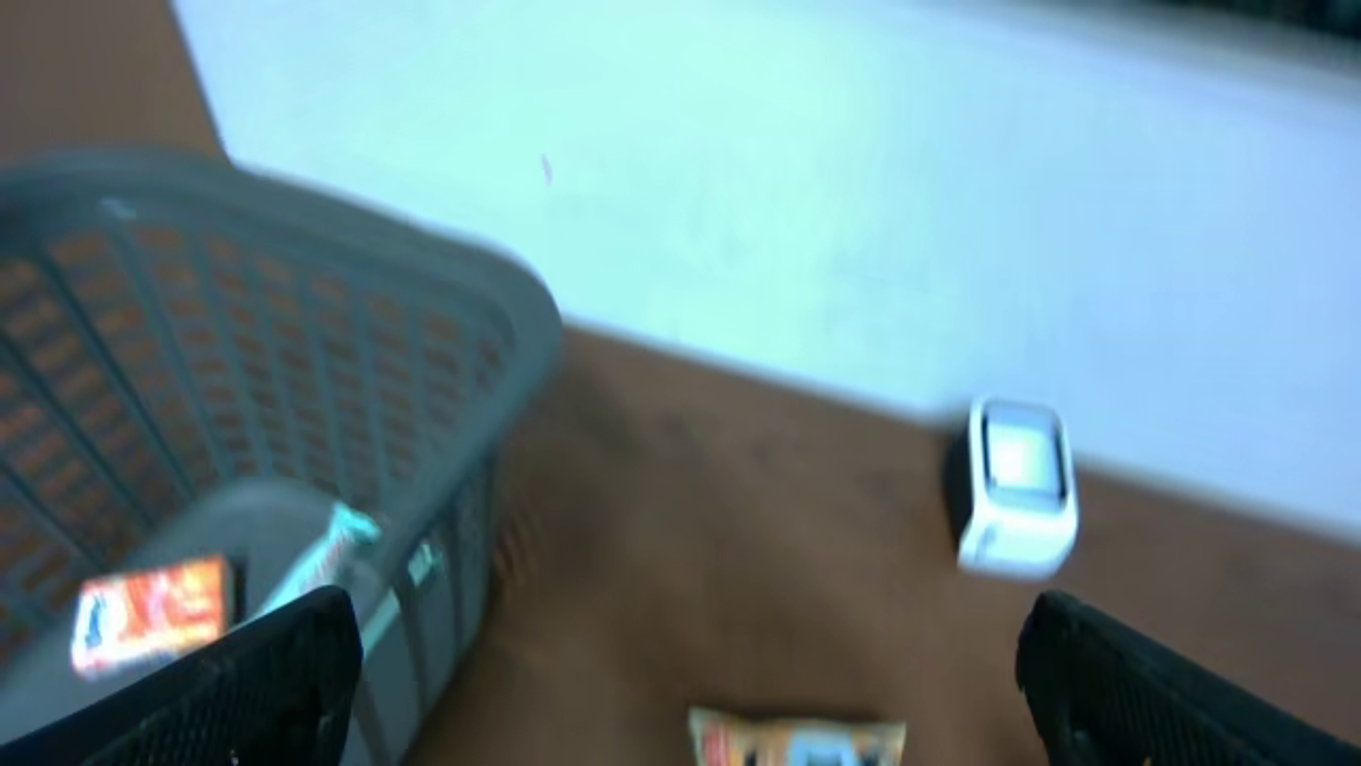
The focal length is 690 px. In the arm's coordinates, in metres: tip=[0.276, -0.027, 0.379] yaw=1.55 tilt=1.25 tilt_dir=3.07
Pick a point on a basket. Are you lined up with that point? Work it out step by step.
Basket: at (251, 332)
Going straight down, the gripper lands: below the image
Gap right in the image: about -0.231 m
Gap up in the image: about 0.267 m
Image right, in the arm's axes = (cos(yaw), sin(yaw)) = (cos(1.55), sin(1.55)) = (0.021, 1.000)
Image up, in the arm's axes = (-sin(yaw), cos(yaw)) = (-1.000, 0.021)
Move = gap right * image right + gap up * image up = -0.231 * (0.021, 1.000) + 0.267 * (-1.000, 0.021) = (-0.272, -0.225) m
Goal = tip + move = (0.276, -0.027) + (-0.272, -0.225) = (0.004, -0.252) m
Distance to move = sqrt((-0.272)^2 + (-0.225)^2) = 0.353 m
Lined up (within 0.02 m)? 0.353 >= 0.02, so no
